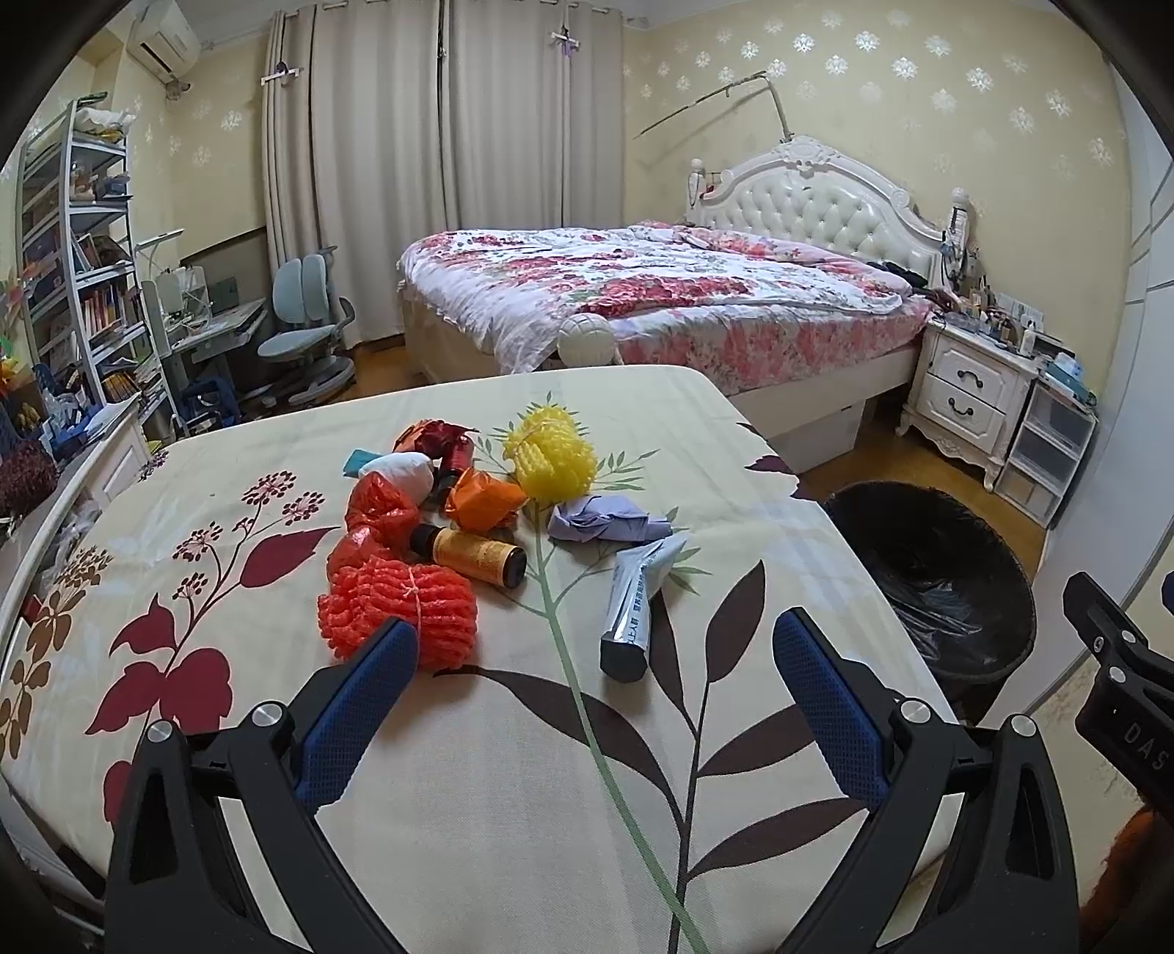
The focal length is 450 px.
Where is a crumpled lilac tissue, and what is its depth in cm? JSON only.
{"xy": [606, 522], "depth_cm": 26.5}
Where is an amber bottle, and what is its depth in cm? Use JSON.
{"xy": [474, 555], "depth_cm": 24.2}
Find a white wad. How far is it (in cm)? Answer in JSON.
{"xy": [400, 474], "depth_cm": 28.4}
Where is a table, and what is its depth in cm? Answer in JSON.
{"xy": [478, 793], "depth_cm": 15.5}
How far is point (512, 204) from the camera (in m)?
2.59
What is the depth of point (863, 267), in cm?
142.6
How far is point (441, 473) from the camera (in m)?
0.31
